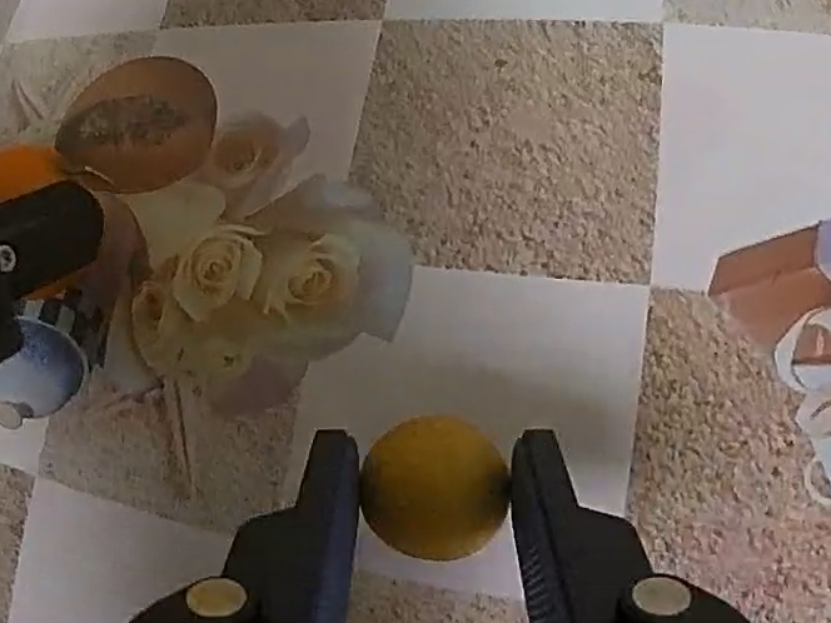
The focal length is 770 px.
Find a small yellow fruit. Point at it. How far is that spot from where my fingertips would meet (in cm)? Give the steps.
Where the fingertips would meet: at (432, 467), depth ≈ 12.9 cm
Small yellow fruit: at (436, 488), depth ≈ 11.7 cm
Ahead = object depth - fingertip depth = 11.7 - 12.9 = -1.2 cm
Right of the fingertips ≈ 0.0 cm
Down from the fingertips ≈ 0.0 cm
Total distance = √(ahead² + right² + down²) = √((-1.2)² + 0.0² + 0.0²) = 1.2 cm
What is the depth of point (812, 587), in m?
0.115
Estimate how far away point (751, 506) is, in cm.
12.3
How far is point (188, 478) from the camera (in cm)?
15.2
